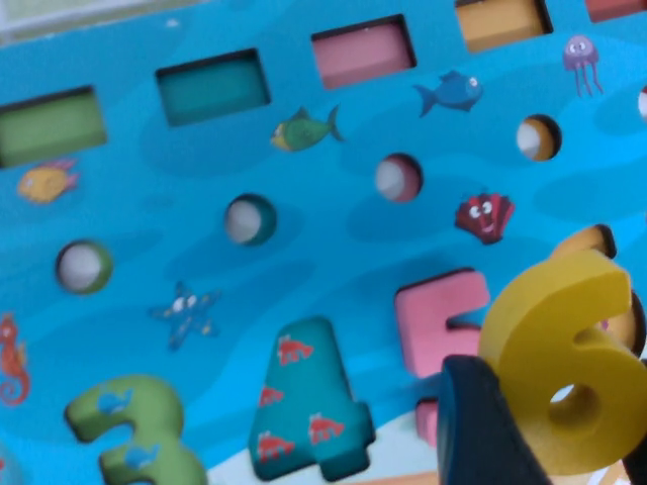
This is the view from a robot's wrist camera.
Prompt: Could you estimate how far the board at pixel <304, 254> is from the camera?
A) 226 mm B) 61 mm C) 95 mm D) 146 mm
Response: D) 146 mm

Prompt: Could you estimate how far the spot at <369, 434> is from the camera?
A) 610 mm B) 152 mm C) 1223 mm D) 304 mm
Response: B) 152 mm

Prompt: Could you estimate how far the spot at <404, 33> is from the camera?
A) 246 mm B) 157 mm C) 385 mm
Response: B) 157 mm

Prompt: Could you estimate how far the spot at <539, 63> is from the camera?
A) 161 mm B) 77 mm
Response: A) 161 mm

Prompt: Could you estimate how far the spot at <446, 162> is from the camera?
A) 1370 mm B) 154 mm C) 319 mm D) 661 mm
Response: B) 154 mm

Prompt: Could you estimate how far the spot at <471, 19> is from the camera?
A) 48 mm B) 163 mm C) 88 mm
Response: B) 163 mm

